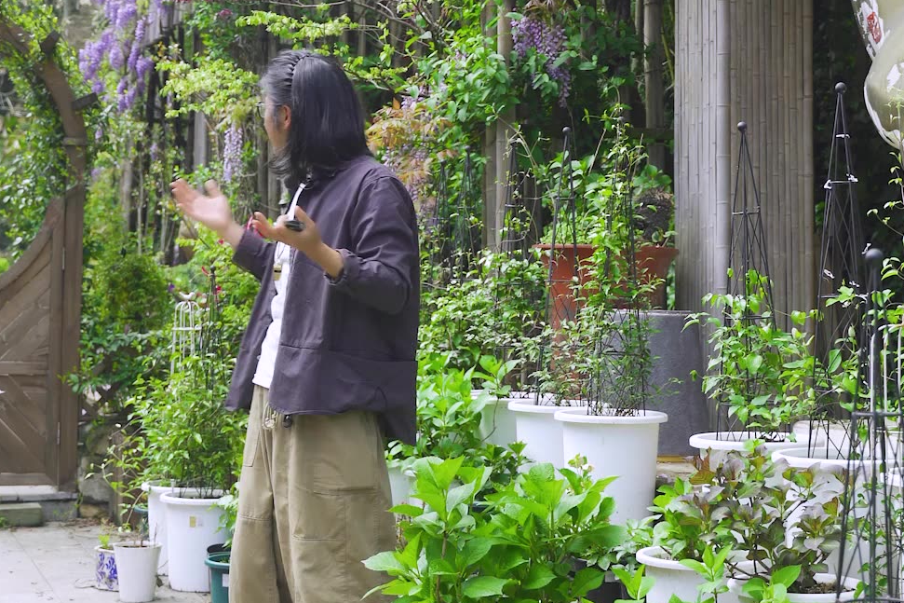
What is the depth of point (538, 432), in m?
4.641
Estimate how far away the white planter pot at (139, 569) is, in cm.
587.5
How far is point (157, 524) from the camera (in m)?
6.387
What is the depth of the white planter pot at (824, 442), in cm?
392.4
